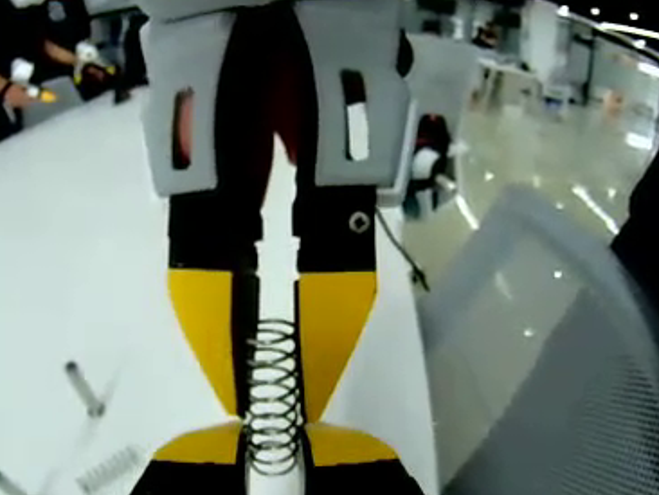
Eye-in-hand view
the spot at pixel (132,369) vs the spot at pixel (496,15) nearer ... the spot at pixel (132,369)
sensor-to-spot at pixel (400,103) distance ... 3.8 inches
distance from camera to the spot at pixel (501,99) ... 183.3 inches
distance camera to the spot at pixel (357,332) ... 3.9 inches
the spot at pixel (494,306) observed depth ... 12.7 inches
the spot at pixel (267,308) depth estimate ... 14.6 inches
